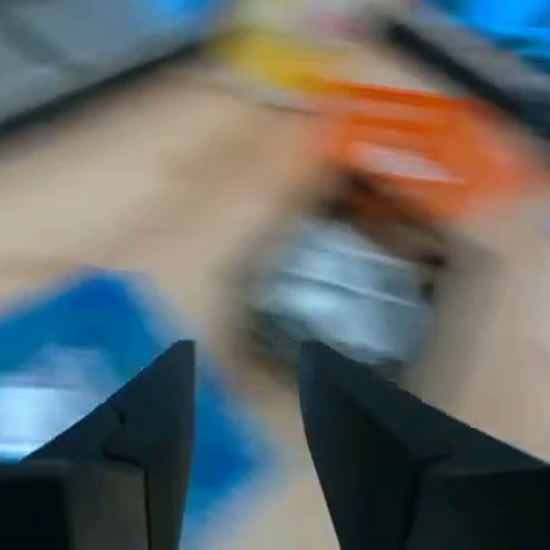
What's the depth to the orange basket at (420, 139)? It's 45.5 cm away.
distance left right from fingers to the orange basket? 18.8 cm to the right, roughly.
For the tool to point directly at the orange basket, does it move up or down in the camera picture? Needs to go up.
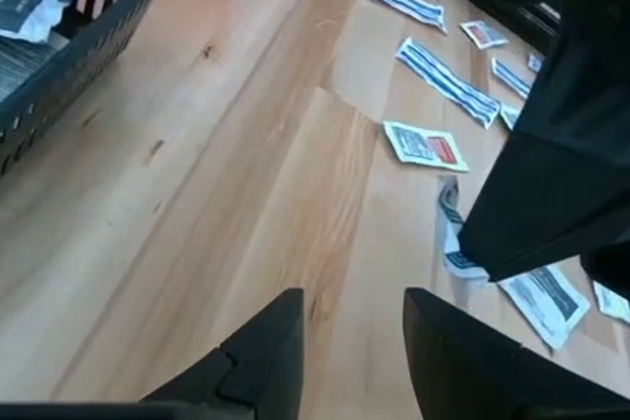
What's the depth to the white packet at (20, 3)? It's 17.6 cm away.
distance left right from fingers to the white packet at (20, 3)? 12.2 cm to the left, roughly.
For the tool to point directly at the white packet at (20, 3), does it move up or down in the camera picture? Needs to go up.
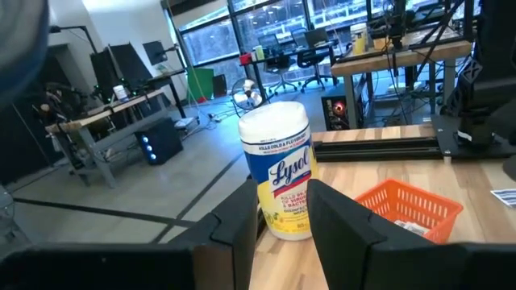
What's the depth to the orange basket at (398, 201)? It's 42.4 cm away.
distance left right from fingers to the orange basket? 21.6 cm to the right, roughly.
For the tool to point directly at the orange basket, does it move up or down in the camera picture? Needs to go down.
